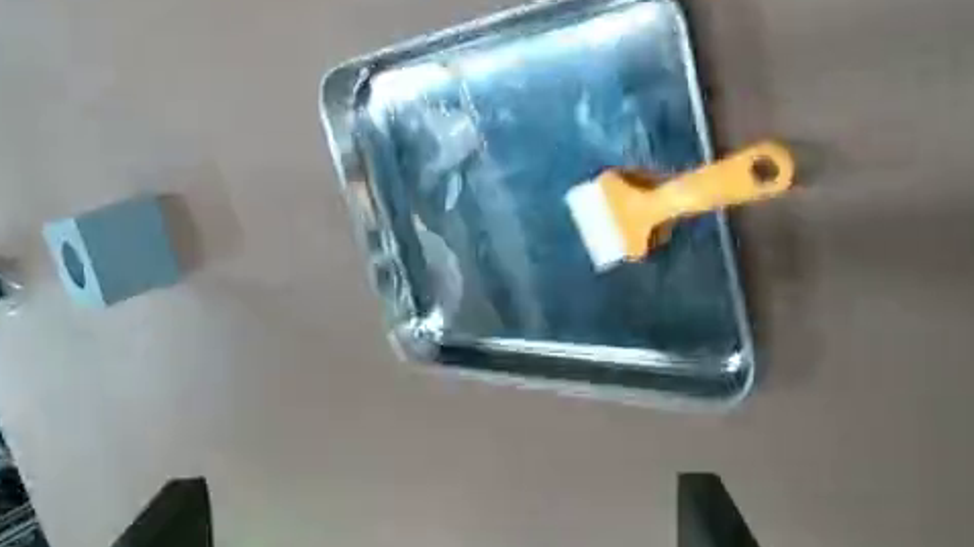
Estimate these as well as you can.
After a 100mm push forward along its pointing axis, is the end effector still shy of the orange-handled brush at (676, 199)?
yep
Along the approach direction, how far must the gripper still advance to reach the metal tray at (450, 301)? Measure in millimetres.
357mm
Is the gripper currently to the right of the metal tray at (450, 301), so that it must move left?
yep
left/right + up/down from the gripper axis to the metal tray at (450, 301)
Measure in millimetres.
left: 22mm and down: 52mm
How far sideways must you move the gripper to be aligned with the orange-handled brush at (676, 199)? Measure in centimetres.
right: 8.9cm
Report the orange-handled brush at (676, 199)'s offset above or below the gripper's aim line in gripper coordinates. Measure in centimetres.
up: 3.3cm
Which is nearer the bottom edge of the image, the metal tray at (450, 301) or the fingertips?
the fingertips
